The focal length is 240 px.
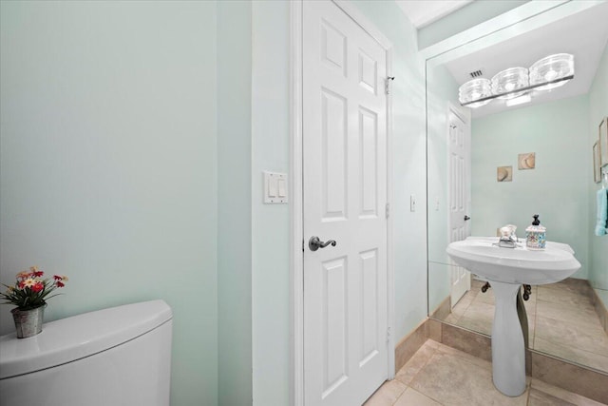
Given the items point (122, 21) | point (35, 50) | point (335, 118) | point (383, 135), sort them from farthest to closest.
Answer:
point (383, 135), point (335, 118), point (122, 21), point (35, 50)

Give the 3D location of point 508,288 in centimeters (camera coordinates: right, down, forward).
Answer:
(124, 52, 146)

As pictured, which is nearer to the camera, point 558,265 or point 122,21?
point 122,21

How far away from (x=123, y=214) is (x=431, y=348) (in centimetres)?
221

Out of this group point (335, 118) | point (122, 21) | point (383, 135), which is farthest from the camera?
point (383, 135)

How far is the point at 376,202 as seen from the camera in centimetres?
146

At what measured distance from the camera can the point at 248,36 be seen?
876 millimetres

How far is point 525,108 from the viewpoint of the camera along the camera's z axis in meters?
1.65

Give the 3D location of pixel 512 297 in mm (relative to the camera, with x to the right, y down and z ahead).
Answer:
(1260, 568, 1456)

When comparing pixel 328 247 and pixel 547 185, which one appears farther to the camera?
pixel 547 185

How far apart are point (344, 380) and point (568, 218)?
1677mm

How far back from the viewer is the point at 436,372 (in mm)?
1606

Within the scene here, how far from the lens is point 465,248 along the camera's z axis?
1.73 m

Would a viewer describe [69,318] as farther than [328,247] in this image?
No

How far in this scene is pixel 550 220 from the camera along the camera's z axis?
156cm

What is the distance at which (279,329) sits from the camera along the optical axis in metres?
0.95

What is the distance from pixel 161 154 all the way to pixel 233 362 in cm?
87

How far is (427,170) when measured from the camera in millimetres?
2012

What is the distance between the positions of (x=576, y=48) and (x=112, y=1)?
2.44m

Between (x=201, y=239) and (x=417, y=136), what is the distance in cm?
174

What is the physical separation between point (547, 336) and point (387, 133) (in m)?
1.62

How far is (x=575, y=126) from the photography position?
4.81 feet

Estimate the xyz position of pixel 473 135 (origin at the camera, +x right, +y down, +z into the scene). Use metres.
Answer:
(1.33, -0.53, 1.89)
